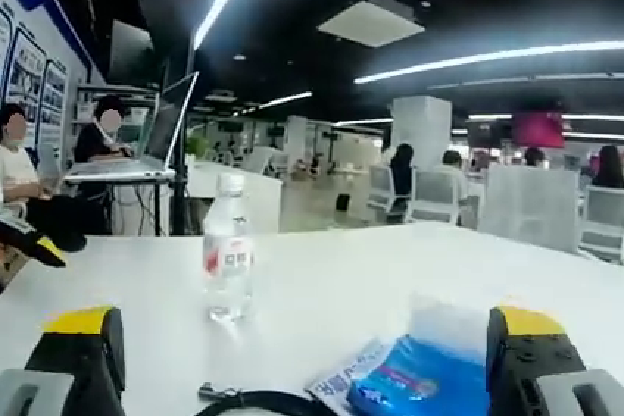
Making a collage where they overlap and the real depth order is kept, which of the bottle at pixel (227,243) or the blue tissue pack goes in front?
Answer:
the blue tissue pack
Would a student be correct in claiming the camera is closer to the laptop than to the blue tissue pack?
Answer:
no
If the bottle at pixel (227,243) and the laptop swapped places, would the bottle at pixel (227,243) end up farther from the camera than it is now?
Answer:
yes
After turning this image a quarter turn counterclockwise, is the laptop below or above the blue tissue pack?
Answer:
below
Looking through the back of a transparency of this image, is the laptop on the left or right of the blue tissue pack?
Answer:
right
